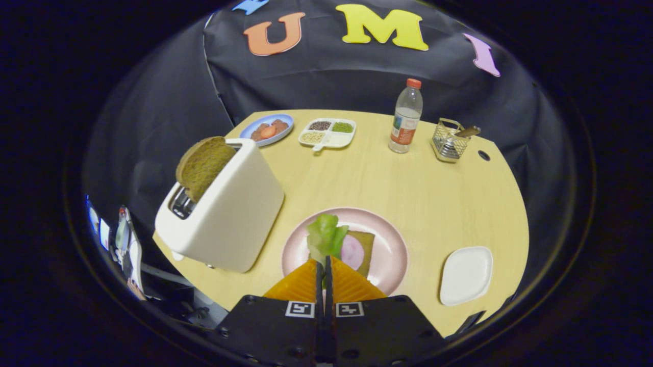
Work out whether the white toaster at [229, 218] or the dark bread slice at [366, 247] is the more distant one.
dark bread slice
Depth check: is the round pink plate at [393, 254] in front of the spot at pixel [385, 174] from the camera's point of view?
Yes
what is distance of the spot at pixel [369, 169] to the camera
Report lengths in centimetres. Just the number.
38.6
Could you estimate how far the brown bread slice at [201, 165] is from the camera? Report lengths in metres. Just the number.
0.164
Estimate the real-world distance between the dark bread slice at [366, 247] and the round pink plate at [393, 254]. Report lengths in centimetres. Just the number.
5.2
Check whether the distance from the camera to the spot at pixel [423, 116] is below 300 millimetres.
No
